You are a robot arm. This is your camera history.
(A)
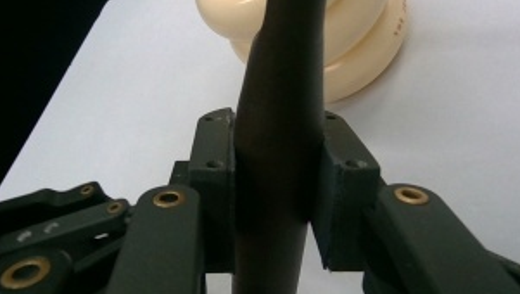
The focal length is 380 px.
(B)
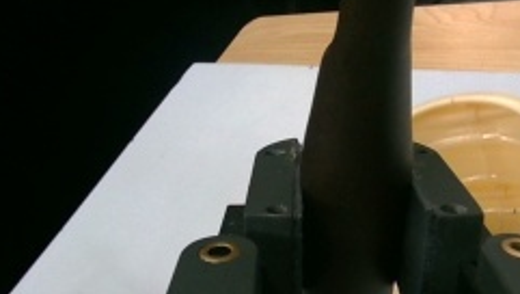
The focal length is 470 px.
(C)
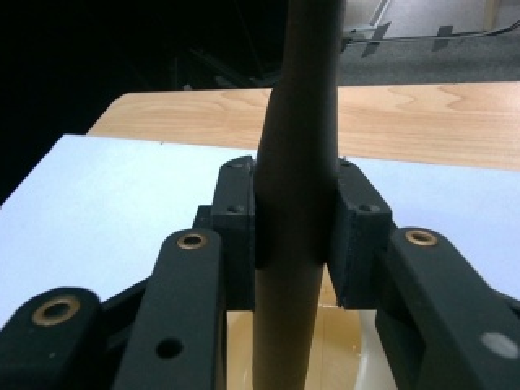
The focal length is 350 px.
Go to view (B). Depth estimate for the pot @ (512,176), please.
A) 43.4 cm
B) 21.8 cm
B) 21.8 cm
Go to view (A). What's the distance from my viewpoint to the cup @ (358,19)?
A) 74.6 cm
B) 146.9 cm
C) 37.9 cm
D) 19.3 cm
D) 19.3 cm
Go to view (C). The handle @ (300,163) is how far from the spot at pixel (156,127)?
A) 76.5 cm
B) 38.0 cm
B) 38.0 cm
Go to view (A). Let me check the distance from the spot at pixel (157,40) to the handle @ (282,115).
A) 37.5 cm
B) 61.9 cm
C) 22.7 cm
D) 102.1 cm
A) 37.5 cm
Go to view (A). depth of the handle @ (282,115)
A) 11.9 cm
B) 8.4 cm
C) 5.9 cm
B) 8.4 cm
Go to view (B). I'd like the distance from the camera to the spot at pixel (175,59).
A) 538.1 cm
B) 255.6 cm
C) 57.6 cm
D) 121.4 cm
D) 121.4 cm
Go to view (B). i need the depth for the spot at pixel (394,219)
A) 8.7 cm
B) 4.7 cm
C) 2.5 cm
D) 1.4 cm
A) 8.7 cm
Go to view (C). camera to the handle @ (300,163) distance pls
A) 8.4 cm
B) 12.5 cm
A) 8.4 cm
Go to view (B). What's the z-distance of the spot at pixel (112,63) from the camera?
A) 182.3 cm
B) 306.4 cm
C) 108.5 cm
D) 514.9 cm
C) 108.5 cm
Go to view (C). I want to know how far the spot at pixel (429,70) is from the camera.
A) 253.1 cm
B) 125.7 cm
B) 125.7 cm
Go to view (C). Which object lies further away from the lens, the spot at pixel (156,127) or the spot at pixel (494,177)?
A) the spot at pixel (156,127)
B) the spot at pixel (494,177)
A) the spot at pixel (156,127)
